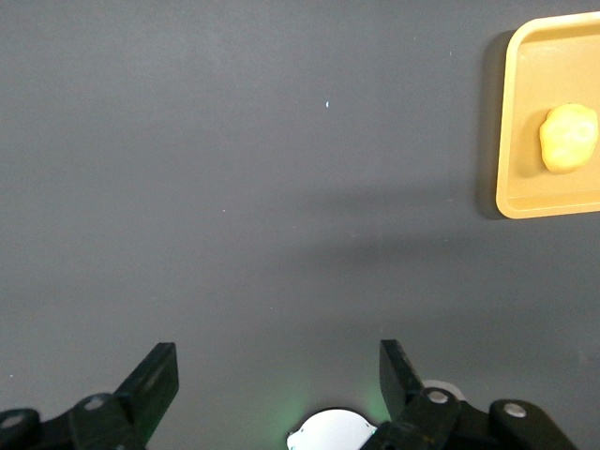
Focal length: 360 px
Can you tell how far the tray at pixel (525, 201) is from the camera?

22 inches

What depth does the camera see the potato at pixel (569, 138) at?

19 inches

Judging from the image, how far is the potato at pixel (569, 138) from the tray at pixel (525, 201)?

4 inches

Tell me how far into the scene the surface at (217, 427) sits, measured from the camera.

28 inches

